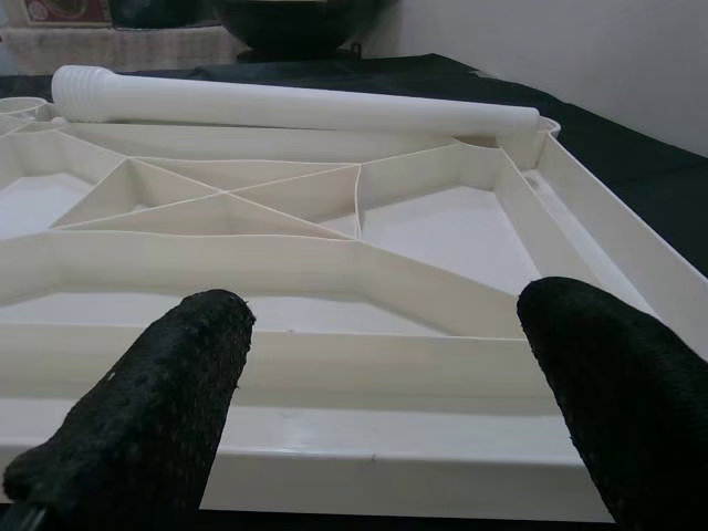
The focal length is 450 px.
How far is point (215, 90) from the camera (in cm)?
34.6
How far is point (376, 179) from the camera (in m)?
0.319
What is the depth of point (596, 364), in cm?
7.4
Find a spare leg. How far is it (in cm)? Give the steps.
Pixel: (300, 107)
Edge pixels: (52, 92), (539, 115)
Span in pixels = √((539 - 52)² + (115 - 92)²) = 488 px
Actual span ≈ 39.5 cm
Distance from the camera = focal length · actual span / span in pixels = 450 · 39.5 / 488 = 36.4 cm
